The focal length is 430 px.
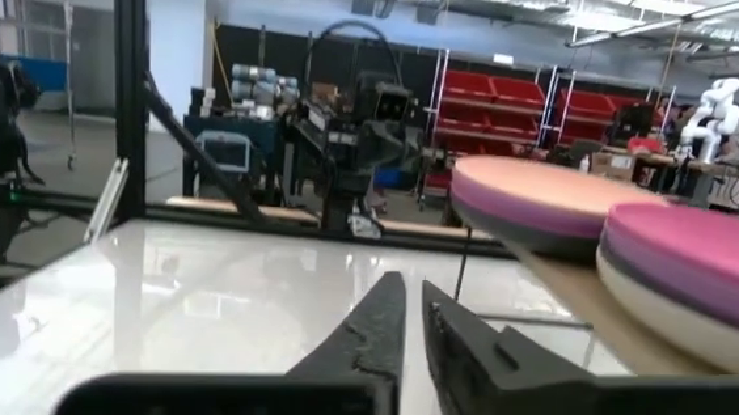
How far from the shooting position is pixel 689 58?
15.678 ft

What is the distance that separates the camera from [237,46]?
4227 millimetres

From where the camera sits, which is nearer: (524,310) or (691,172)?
(524,310)

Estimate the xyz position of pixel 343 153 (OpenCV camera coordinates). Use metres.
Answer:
(-0.037, -0.076, 0.607)

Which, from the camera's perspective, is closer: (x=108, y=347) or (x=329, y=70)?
(x=108, y=347)

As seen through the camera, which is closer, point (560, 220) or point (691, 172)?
point (560, 220)

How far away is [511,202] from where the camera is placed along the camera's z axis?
327 millimetres

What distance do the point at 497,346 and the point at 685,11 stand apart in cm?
608.1

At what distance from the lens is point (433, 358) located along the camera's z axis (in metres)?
0.090

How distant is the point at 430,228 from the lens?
890mm

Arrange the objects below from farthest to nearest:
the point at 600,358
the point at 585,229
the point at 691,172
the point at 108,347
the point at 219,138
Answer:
the point at 691,172
the point at 219,138
the point at 600,358
the point at 108,347
the point at 585,229

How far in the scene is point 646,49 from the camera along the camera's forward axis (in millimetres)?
4829

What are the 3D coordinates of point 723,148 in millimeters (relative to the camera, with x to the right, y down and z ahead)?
(2530, -420, 3038)

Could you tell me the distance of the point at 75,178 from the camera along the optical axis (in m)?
3.471

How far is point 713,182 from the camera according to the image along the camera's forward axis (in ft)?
10.140

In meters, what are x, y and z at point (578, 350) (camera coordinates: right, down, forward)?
(0.251, 0.172, 0.507)

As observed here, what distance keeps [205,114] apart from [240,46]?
1.930m

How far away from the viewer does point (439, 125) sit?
3986 millimetres

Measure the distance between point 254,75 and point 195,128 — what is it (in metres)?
0.488

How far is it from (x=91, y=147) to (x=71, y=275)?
168.58 inches

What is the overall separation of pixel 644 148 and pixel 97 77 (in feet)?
17.351

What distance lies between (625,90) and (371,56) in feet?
8.930

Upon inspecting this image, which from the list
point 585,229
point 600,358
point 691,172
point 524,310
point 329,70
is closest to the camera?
point 585,229
